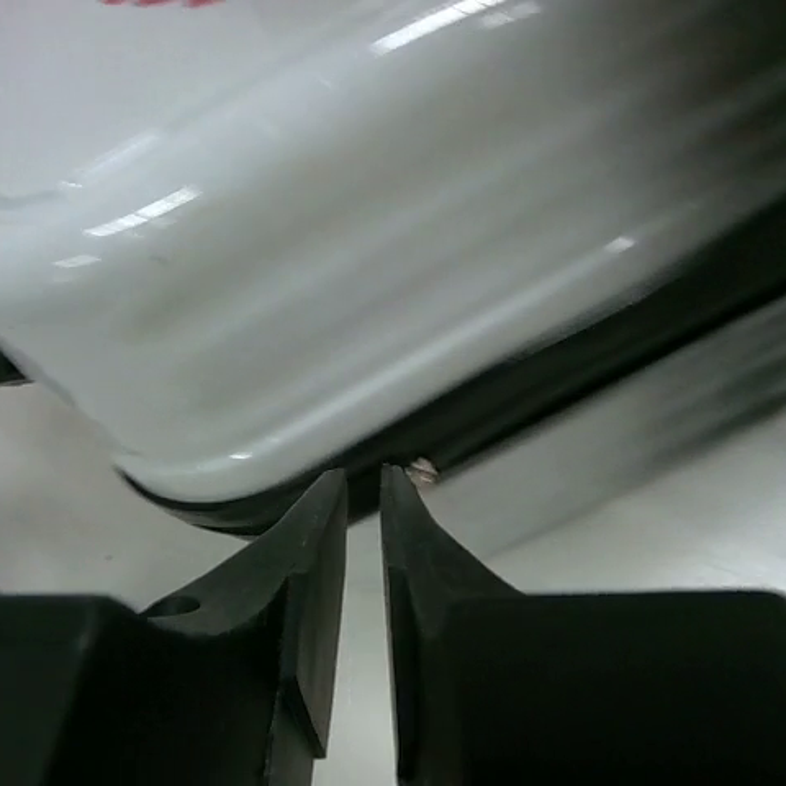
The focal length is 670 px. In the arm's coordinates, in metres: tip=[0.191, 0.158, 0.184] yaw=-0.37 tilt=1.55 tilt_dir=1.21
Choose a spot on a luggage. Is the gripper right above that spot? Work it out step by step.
Luggage: at (352, 246)
Where the gripper would land: (510, 674)
Error right in the picture ~ 0.005 m, ignoring height (the point only appears left of the landing spot because of the viewpoint)
Error up in the picture ~ 0.056 m
Picture right, in the arm's axes = (cos(yaw), sin(yaw)) = (cos(-0.37), sin(-0.37)) = (0.932, -0.362)
Picture up, in the arm's axes = (-sin(yaw), cos(yaw)) = (0.362, 0.932)
Move = error right * picture right + error up * picture up = 0.005 * (0.932, -0.362) + 0.056 * (0.362, 0.932) = (0.025, 0.050) m
Target = tip + move = (0.191, 0.158) + (0.025, 0.050) = (0.216, 0.208) m
Length of the move = sqrt(0.025**2 + 0.050**2) = 0.056 m
Lined up (within 0.02 m)? 0.056 >= 0.02, so no
